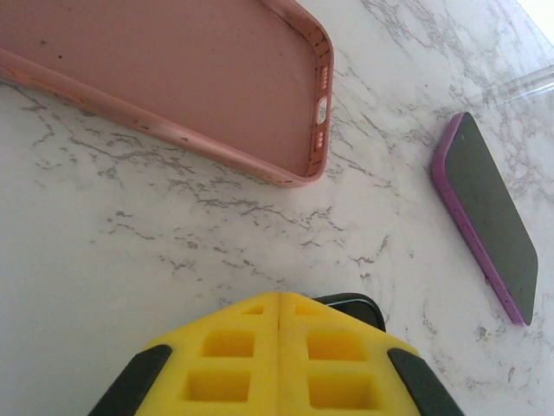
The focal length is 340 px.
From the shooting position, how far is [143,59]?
9.8 cm

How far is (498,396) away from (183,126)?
23.5 centimetres

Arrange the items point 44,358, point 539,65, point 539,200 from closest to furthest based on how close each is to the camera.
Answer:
point 44,358 → point 539,200 → point 539,65

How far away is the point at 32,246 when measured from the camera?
0.076 metres

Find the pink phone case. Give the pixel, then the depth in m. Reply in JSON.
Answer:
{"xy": [173, 68], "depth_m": 0.104}

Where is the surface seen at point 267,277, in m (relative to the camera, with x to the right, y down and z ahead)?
(-0.003, 0.024, 0.114)

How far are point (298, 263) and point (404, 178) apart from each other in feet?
0.295

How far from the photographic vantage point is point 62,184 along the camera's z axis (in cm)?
8.2

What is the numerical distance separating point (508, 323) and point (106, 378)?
25.3cm

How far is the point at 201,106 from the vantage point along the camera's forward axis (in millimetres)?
108

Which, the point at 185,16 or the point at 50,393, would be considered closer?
the point at 50,393

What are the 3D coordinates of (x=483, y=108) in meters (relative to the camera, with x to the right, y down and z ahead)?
(0.171, -0.081, 0.277)

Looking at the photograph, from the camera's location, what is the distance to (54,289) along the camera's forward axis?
0.253 ft

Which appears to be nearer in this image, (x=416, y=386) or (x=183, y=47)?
(x=416, y=386)

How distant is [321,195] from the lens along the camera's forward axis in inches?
5.42

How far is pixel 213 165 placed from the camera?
10.9 centimetres

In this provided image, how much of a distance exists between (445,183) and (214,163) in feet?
0.463

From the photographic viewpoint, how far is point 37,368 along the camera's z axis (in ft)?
0.239
